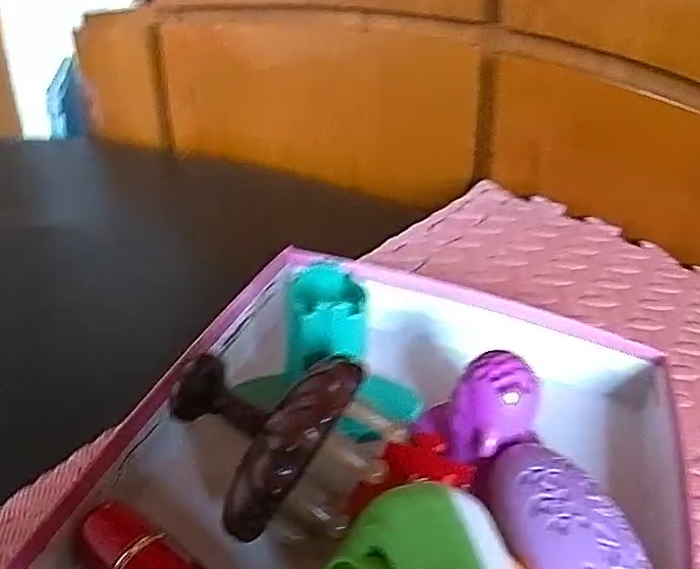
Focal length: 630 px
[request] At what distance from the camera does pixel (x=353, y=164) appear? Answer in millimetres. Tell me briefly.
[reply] About 590 millimetres.
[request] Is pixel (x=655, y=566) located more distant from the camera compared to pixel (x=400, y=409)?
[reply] nope
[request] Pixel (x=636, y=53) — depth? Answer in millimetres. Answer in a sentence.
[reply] It's about 406 millimetres away.
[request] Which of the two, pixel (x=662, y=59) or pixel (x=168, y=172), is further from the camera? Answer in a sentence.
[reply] Pixel (x=168, y=172) sits farther back.
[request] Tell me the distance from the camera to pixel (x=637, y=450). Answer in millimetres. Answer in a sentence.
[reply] It's 242 millimetres away.
